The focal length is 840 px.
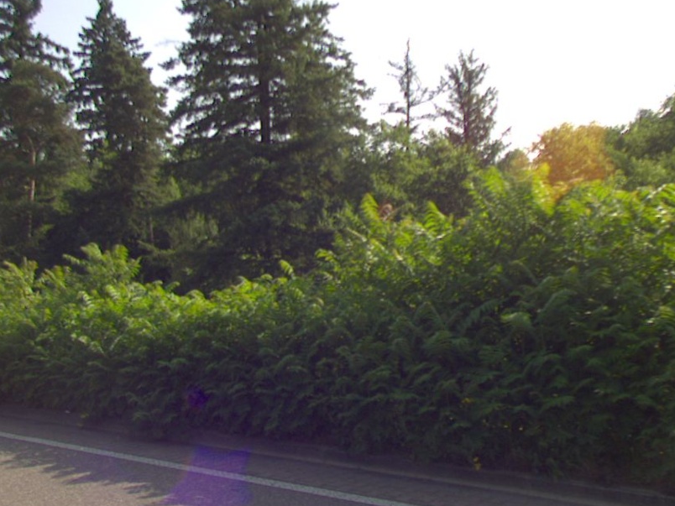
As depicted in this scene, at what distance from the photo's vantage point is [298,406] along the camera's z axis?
311 inches

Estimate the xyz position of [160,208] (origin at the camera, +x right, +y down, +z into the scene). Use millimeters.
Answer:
(-11101, -2679, 51952)

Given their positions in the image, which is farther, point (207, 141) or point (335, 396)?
point (207, 141)

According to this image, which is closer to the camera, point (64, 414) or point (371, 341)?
point (371, 341)

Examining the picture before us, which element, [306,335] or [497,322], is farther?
[306,335]

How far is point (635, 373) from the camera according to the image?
6.34m

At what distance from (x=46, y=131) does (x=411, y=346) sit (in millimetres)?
58969

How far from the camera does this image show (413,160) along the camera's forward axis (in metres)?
43.6

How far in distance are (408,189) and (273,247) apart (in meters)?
7.64

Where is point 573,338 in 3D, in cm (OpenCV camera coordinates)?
(184, 65, 666)

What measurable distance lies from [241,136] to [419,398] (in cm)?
4177

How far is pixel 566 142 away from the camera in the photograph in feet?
132

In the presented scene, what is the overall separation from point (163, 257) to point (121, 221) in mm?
3678

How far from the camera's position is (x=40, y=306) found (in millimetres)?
11110

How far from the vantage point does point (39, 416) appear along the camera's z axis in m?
10.6

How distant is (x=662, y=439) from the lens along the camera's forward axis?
20.9 feet

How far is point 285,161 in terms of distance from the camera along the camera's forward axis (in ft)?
142

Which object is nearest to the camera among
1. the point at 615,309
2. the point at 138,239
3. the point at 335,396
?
the point at 615,309

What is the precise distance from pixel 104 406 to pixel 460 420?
4.54 meters

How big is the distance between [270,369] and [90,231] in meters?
49.1

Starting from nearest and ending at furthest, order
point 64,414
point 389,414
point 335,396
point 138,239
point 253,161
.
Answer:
point 389,414
point 335,396
point 64,414
point 253,161
point 138,239

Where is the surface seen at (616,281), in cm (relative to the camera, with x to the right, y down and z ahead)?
(223, 23, 691)

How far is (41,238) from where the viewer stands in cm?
5886
